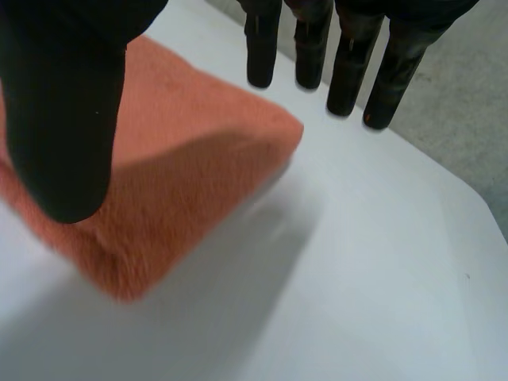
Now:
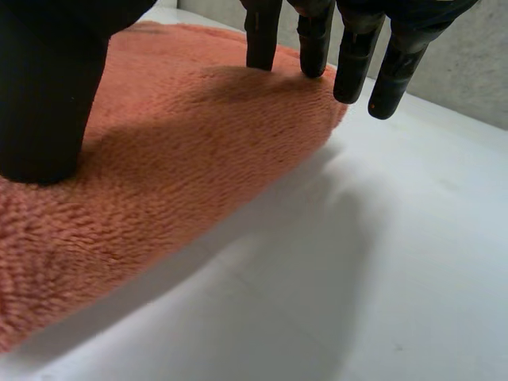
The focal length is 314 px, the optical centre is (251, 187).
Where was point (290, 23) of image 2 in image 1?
out of view
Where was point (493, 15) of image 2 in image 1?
out of view
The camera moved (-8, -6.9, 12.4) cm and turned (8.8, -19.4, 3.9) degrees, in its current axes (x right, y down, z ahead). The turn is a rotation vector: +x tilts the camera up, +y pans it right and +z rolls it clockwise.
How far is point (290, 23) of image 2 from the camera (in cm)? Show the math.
Same point in image 1: out of view, so can't triangulate
Depth by eye ≈ 65.4 cm
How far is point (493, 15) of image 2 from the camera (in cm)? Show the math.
Same point in image 1: out of view, so can't triangulate
Depth by eye ≈ 45.3 cm
